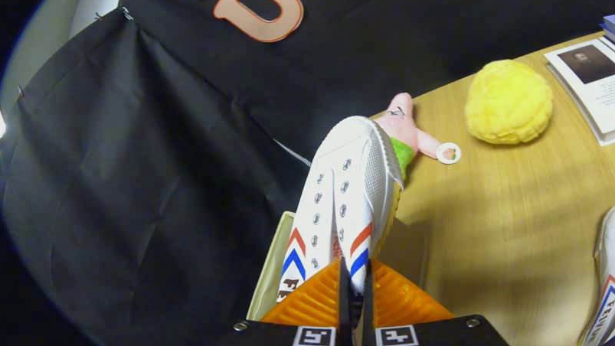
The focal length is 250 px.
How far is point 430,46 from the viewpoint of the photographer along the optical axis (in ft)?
1.777

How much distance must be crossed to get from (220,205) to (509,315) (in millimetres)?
931

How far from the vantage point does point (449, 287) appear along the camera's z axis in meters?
0.281

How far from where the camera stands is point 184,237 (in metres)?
0.817

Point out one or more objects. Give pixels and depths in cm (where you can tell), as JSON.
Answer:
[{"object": "wooden table", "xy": [518, 237], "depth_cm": 24.1}, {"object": "pink toy", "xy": [405, 126], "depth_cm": 46.3}, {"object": "yellow ball", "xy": [508, 102], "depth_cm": 26.3}, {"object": "storage box", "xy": [263, 283], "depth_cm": 38.9}, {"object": "lifted shoe", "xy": [343, 199]}]

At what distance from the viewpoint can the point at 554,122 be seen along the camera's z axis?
260 millimetres

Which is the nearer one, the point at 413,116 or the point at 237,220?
the point at 413,116

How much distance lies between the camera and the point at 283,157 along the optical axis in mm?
1114

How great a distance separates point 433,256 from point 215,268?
0.782 meters

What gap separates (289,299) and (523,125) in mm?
379

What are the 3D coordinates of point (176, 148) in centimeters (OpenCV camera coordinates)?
(-51.1, -9.7, 87.6)

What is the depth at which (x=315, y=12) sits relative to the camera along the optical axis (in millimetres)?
581

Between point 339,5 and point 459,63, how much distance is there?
39.1 cm

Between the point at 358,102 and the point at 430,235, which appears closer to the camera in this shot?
the point at 430,235

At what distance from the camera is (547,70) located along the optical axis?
299mm

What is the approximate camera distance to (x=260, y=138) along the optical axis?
1.058m

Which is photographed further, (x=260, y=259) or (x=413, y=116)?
(x=260, y=259)

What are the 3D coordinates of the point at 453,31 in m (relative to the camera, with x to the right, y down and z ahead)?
(0.359, -0.424, 0.469)
